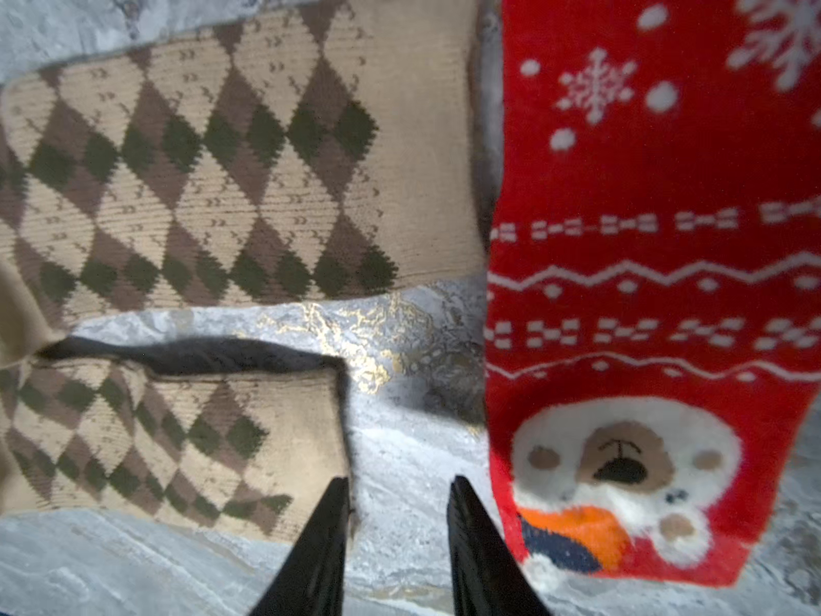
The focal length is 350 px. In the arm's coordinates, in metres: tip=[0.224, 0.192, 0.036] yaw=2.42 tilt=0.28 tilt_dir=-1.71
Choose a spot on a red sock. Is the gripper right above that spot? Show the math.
Red sock: pixel (670, 241)
Where the gripper would land: (419, 435)
Gap right in the picture ≈ 0.063 m
Gap up in the picture ≈ 0.066 m
Picture right, in the arm's axes = (cos(yaw), sin(yaw)) = (cos(2.42), sin(2.42)) = (-0.751, 0.661)
Picture up, in the arm's axes = (-sin(yaw), cos(yaw)) = (-0.661, -0.751)
Move = gap right × picture right + gap up × picture up = 0.063 × (-0.751, 0.661) + 0.066 × (-0.661, -0.751) = (-0.091, -0.008) m
New position = tip + move = (0.224, 0.192) + (-0.091, -0.008) = (0.133, 0.184) m
Distance to move = √((-0.091)² + (-0.008)²) = 0.091 m
Lined up (within 0.02 m)? 0.091 ≥ 0.02, so no
